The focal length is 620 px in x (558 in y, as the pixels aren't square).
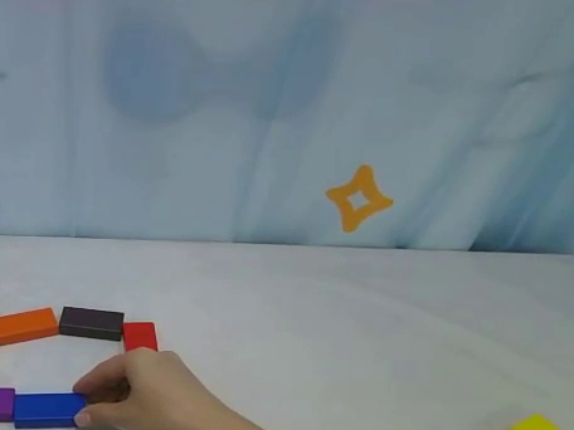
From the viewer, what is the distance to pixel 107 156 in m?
0.626

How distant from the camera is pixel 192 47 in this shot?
0.566m

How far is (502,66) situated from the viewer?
0.645 metres

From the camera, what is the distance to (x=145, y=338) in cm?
55.8

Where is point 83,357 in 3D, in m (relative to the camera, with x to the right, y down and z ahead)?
(-0.174, 0.139, 0.524)

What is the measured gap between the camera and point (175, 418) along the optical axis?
0.413 m

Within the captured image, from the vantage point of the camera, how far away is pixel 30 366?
1.651 feet

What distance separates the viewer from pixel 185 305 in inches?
23.94

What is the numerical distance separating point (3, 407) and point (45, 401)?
0.118ft

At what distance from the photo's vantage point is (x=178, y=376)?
44.4 centimetres

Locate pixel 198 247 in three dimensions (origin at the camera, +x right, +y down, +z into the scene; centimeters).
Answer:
(-9.4, 3.8, 70.2)

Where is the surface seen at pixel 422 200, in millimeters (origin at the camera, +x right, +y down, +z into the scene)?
(132, -12, 744)

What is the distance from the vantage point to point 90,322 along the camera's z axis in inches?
22.19
